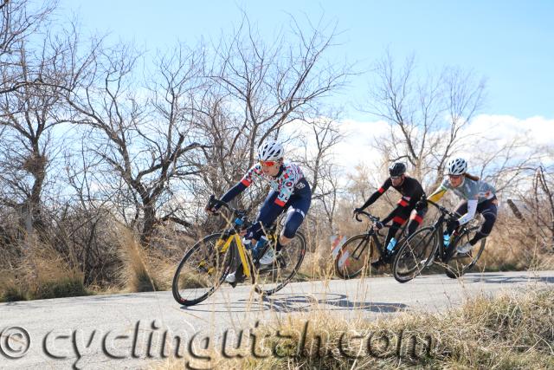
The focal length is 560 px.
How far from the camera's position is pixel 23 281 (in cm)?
921

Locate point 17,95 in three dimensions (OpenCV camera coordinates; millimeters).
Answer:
(-5819, -2001, 12570)

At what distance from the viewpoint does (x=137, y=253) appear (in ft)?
33.2

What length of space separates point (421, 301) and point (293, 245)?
8.98ft

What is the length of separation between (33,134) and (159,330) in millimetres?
11214

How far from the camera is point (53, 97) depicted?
13.8m

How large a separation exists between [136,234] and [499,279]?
7.63 metres

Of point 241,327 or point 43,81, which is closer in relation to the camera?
point 241,327

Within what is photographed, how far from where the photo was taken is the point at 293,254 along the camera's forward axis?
9289 mm

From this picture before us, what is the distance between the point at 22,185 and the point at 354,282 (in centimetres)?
851

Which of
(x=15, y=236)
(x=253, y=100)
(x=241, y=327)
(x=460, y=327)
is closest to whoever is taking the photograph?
(x=241, y=327)

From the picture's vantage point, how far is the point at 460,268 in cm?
1162

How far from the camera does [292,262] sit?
30.2ft

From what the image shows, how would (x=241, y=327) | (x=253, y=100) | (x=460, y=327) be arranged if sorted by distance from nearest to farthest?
(x=241, y=327)
(x=460, y=327)
(x=253, y=100)

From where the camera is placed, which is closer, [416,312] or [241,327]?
[241,327]

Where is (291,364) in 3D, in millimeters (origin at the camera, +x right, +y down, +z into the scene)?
(104, 1302, 4070)

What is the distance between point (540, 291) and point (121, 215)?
9.60 meters

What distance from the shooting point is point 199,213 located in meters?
13.5

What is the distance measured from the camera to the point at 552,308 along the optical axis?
20.3ft

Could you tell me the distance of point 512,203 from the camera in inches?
639

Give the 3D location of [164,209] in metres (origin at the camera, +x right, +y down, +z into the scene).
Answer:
(-2.81, 0.61, 14.02)

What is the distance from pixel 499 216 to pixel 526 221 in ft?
3.19

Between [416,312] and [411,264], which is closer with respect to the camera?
[416,312]
